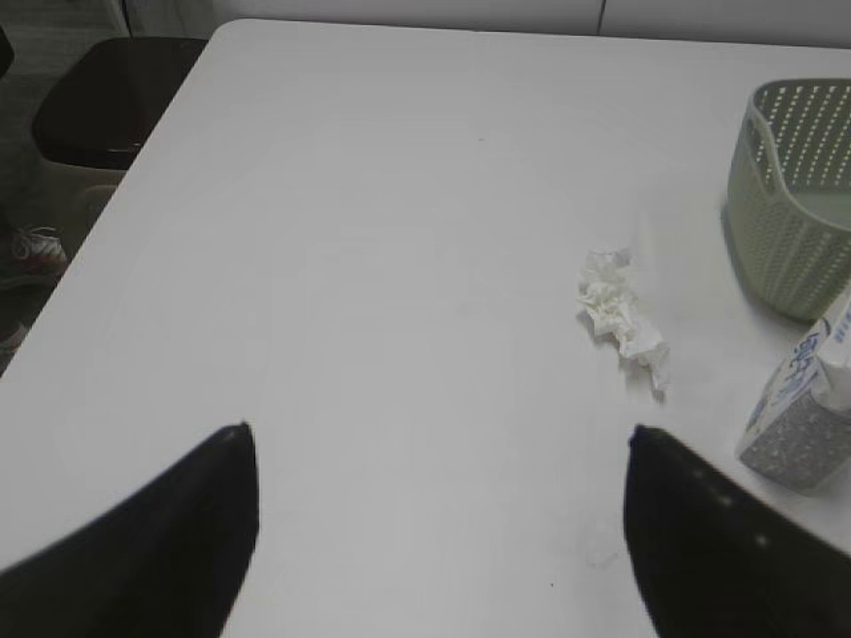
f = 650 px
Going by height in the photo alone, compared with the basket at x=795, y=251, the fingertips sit lower.
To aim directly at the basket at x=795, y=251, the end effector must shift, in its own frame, down.
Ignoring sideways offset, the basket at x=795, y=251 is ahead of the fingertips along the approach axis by 0.261 meters.
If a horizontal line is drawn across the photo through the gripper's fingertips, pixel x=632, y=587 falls below it.
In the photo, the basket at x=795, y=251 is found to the right of the gripper.
